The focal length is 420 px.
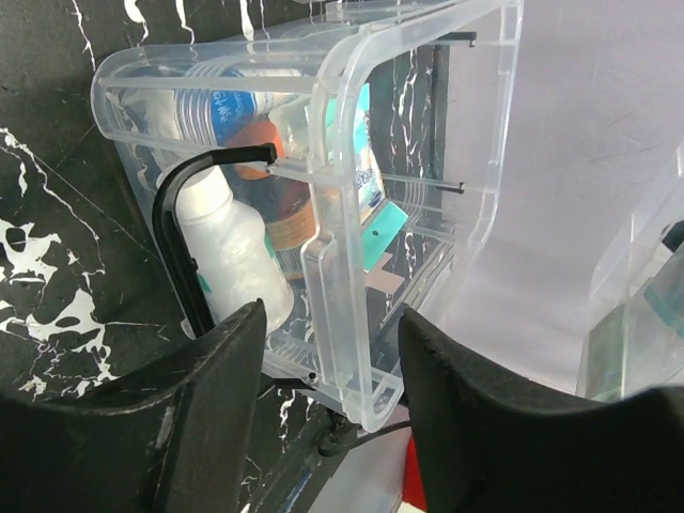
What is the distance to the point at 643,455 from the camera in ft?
0.109

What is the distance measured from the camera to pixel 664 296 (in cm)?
18.0

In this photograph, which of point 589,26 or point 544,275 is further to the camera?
point 544,275

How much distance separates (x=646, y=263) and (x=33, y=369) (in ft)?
0.932

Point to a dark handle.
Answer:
[172, 236]

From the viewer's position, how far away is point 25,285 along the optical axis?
0.163 m

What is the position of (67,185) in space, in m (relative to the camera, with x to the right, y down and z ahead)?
(-0.108, -0.030, 0.168)

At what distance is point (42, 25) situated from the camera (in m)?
0.148

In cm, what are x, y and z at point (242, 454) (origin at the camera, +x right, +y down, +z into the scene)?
(-2.4, 5.1, 11.0)

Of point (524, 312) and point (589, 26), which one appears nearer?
point (589, 26)

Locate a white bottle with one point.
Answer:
(230,251)

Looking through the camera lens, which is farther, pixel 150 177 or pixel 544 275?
pixel 544 275

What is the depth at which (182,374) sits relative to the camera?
0.271 feet

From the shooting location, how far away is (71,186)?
16.9cm

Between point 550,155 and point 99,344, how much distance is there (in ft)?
1.855

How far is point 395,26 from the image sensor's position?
4.88 inches

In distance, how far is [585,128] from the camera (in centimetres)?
51.8

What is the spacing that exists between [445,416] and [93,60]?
0.596ft

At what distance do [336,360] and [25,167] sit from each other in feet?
0.458
